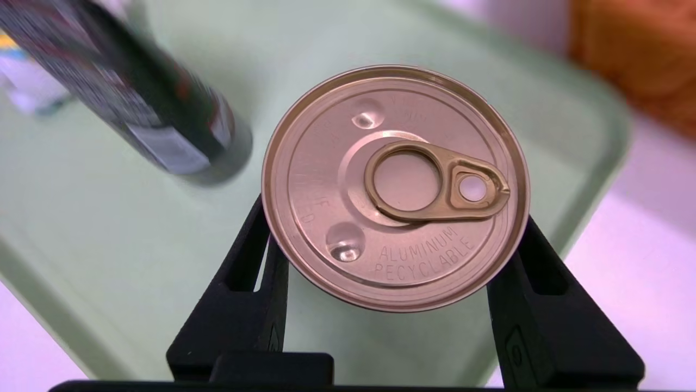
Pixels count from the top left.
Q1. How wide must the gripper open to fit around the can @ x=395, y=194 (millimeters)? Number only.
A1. 70

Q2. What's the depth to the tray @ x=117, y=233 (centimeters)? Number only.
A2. 19.8

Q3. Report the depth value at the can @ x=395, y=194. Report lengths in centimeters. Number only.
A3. 9.0

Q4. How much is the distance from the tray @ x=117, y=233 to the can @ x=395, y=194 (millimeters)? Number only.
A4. 181

